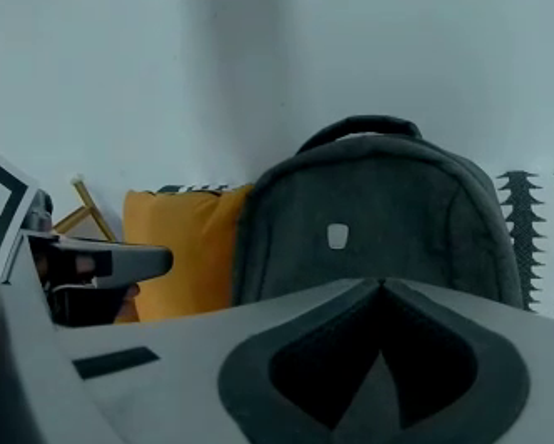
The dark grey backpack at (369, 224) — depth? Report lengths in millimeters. It's about 218 mm away.
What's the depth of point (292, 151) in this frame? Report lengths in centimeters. Roughly 40.2 cm.
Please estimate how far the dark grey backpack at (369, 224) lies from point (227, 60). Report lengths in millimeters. My estimate is 347 mm.
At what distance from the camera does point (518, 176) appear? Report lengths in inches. That's 7.3 in.
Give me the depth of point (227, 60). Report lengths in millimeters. The depth is 375 mm.
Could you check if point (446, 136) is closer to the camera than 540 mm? Yes
